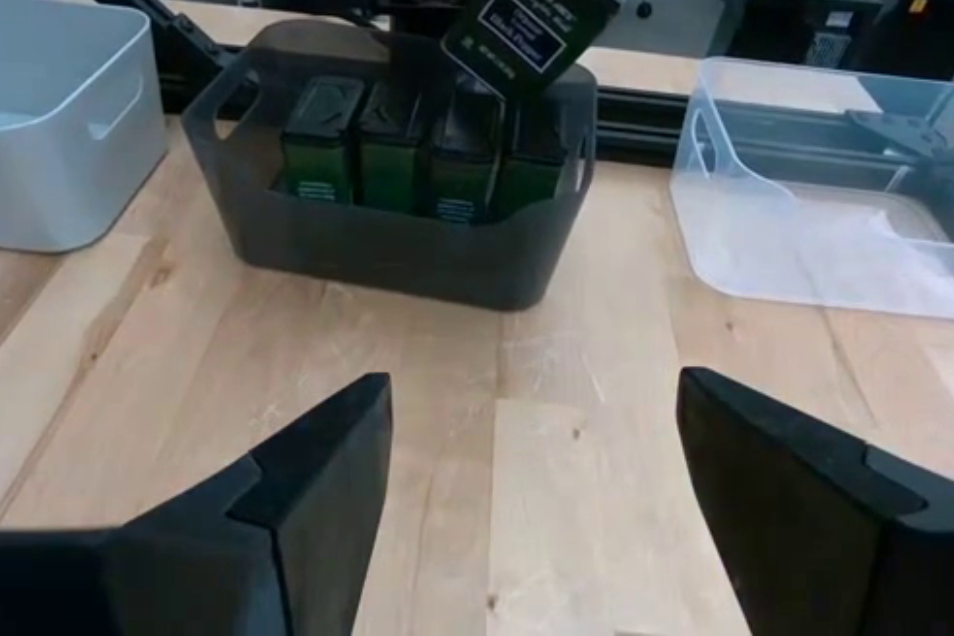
### How much is the width of the dark green boxy tin at (317, 134)? Answer in a sentence.
The true width of the dark green boxy tin at (317, 134) is 31mm.

### What's the distance to the dark tray at (485, 266) from the camera position? Answer in a sentence.
The dark tray at (485, 266) appears at a camera distance of 309mm.

### How far is it from the dark green boxy tin at (317, 134) over to the dark tray at (485, 266)? Answer in a sentence.
The estimated distance from the dark tray at (485, 266) to the dark green boxy tin at (317, 134) is 100mm.

